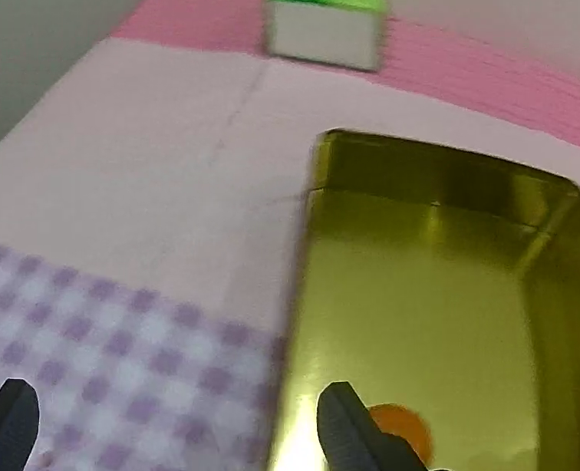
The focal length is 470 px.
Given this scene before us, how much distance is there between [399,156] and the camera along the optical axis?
10.56 inches

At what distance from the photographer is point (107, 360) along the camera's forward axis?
0.21 m

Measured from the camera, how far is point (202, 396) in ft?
0.68

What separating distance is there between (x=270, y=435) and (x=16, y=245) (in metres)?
0.18

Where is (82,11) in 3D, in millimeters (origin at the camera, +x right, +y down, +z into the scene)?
(-260, -308, 537)

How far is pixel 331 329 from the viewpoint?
0.774 ft

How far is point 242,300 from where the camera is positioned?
9.49 inches

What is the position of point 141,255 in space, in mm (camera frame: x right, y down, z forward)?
(-82, 11, 252)

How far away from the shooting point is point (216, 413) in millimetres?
202

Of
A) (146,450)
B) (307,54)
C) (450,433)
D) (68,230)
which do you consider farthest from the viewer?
(307,54)

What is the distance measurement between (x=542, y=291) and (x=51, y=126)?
0.36m

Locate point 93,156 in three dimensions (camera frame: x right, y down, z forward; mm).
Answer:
(-133, -56, 300)

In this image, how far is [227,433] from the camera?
0.20 meters

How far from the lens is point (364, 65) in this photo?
39.1 centimetres

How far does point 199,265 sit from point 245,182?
0.226 ft

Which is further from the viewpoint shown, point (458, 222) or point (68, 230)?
point (458, 222)

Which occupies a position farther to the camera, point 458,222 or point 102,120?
point 102,120

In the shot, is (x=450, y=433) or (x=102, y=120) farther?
(x=102, y=120)

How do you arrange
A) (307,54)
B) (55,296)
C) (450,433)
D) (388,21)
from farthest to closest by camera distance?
1. (388,21)
2. (307,54)
3. (55,296)
4. (450,433)

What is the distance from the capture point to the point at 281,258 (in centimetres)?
26.0

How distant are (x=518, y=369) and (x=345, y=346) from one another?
0.10m

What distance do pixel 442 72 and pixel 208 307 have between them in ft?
1.05

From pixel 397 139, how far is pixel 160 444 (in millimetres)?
201
